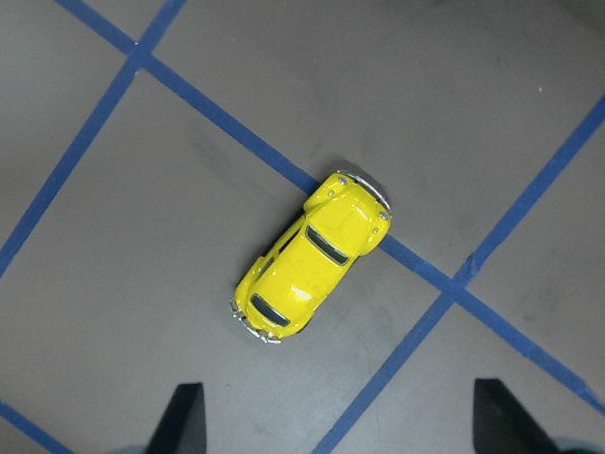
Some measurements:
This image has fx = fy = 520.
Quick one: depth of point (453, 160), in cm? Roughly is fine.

Roughly 31 cm.

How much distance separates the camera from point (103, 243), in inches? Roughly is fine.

Its depth is about 13 in.

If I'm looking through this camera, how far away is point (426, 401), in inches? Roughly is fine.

About 13 in from the camera.

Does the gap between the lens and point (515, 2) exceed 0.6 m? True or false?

false

